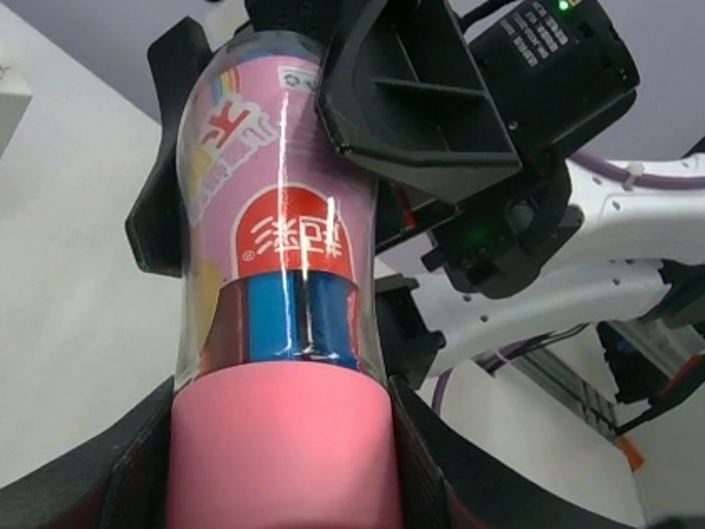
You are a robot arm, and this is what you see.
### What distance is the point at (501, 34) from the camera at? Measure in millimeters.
272 mm

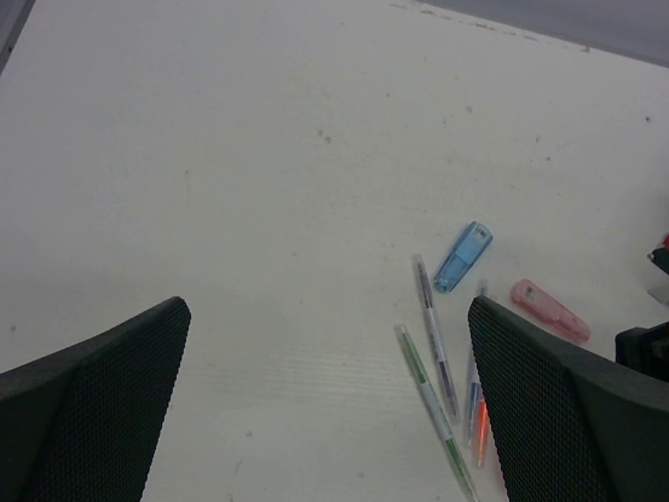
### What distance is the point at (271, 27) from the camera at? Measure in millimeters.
526 mm

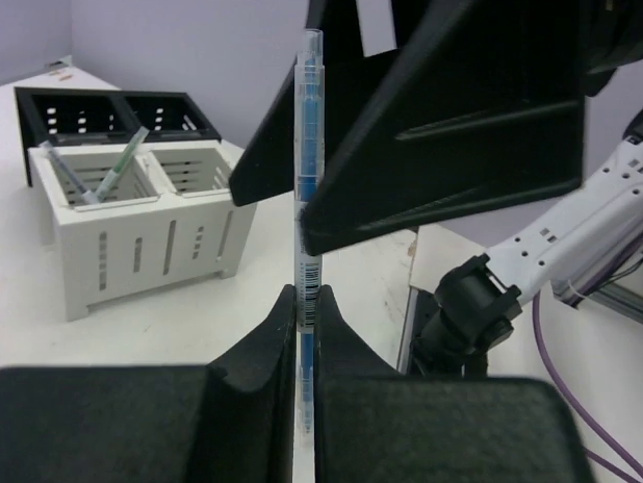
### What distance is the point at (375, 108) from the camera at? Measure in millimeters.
102 mm

